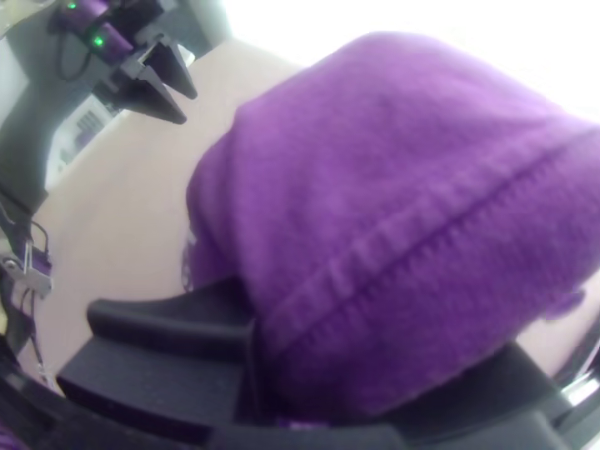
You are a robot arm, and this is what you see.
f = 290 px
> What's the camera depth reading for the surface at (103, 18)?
I'd say 0.185m.
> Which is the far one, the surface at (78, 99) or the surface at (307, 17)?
The surface at (78, 99) is more distant.
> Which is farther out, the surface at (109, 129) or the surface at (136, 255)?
I'd go with the surface at (109, 129).
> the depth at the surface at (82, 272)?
It's 0.386m away.
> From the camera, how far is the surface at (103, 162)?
Roughly 0.512m from the viewpoint.
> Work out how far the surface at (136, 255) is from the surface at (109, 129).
That's roughly 0.411m.
